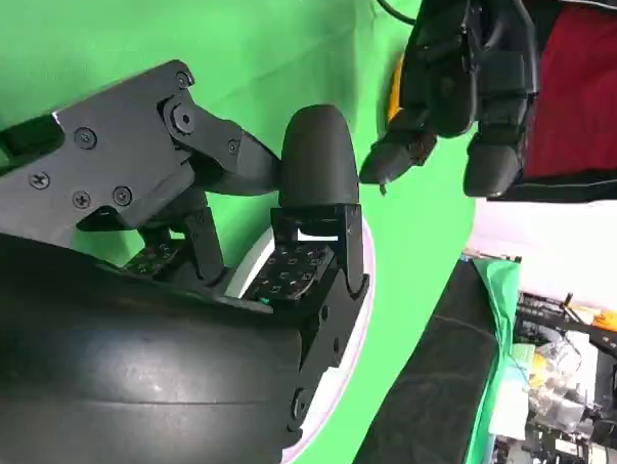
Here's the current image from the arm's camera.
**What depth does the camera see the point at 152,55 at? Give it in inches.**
Estimated at 6.9 in.

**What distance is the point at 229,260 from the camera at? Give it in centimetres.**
I'd estimate 23.3 cm.

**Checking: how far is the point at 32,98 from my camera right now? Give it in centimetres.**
I'd estimate 13.9 cm.

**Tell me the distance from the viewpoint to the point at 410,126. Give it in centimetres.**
Close to 26.1 cm.

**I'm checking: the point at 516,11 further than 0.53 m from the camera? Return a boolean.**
false

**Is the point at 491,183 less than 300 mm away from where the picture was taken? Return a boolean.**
true

